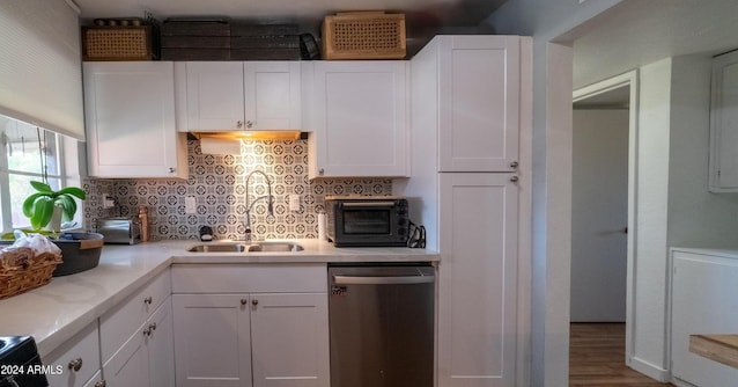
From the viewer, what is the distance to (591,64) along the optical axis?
2276 millimetres

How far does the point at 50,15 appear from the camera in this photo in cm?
177

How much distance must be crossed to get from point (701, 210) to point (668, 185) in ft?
0.96

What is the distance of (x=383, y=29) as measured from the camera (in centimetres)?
207

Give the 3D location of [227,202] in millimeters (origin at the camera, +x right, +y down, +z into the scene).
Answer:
(-1058, 64, 2427)

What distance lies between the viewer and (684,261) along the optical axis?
6.97 ft

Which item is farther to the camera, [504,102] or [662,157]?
[662,157]

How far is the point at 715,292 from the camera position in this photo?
6.52 ft

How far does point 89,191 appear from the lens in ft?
7.04

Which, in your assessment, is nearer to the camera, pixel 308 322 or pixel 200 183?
pixel 308 322

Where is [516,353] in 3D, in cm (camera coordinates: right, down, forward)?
(84, 91, 185)

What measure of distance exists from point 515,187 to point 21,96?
8.38 feet

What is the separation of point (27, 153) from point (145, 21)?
1.04m

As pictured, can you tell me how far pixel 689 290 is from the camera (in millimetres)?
2096

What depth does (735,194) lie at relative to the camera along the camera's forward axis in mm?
2208

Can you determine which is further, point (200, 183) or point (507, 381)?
point (200, 183)

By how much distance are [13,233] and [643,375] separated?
3.80 meters

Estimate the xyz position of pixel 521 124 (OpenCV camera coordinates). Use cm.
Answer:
(85, -39, 182)

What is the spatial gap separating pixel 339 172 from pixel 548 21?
56.3 inches

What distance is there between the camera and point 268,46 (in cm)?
211

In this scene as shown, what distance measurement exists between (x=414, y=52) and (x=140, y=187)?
229 centimetres
